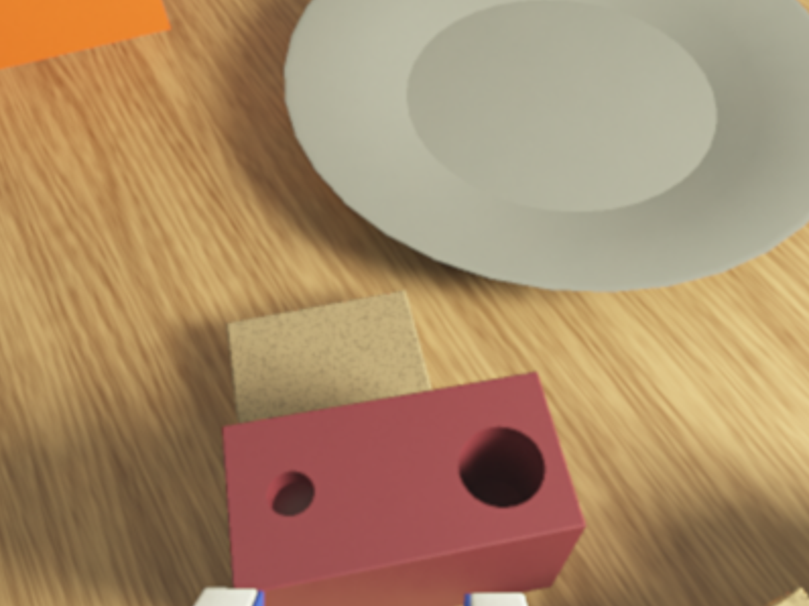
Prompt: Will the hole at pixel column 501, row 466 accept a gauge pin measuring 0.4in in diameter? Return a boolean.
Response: True

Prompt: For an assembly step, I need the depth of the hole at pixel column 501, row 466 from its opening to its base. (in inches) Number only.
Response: 1.4

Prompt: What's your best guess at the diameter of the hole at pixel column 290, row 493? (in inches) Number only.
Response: 0.4

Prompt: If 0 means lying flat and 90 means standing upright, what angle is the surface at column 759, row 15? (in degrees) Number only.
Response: 19

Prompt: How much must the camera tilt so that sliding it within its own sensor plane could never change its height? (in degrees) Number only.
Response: 35

